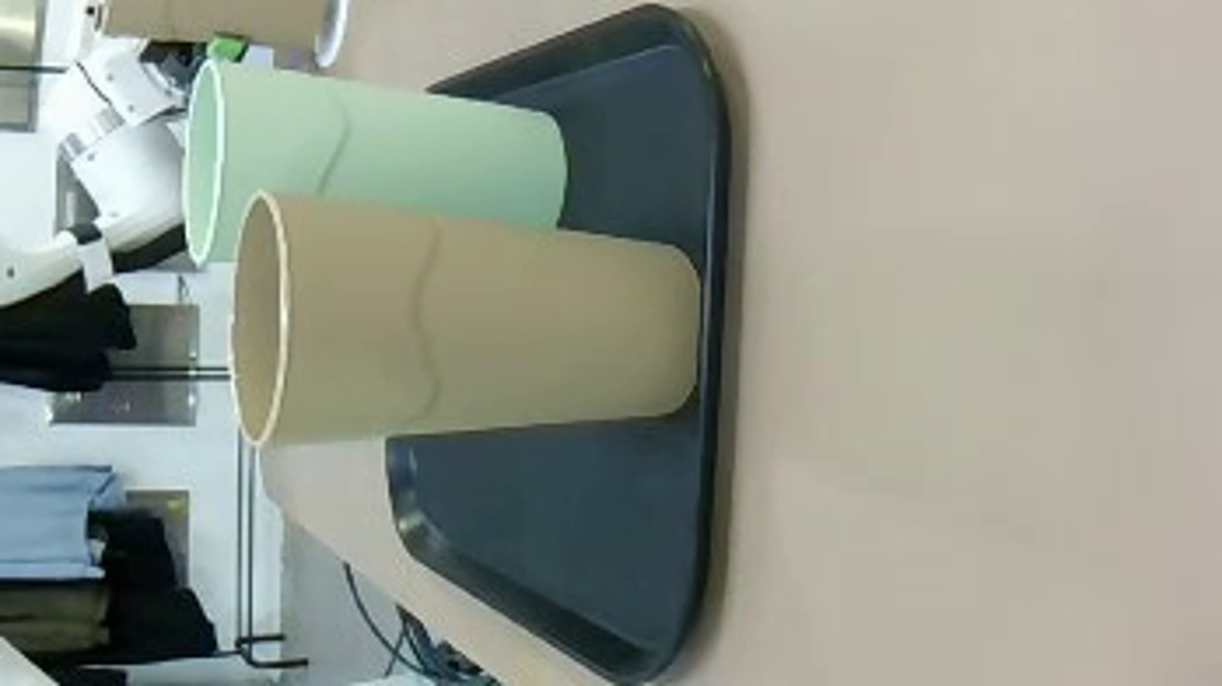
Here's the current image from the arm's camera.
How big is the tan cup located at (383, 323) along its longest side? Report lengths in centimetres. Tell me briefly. Around 16.7 cm, longest side.
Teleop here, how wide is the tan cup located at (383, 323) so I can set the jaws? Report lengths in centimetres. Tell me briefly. The tan cup located at (383, 323): about 7.0 cm.
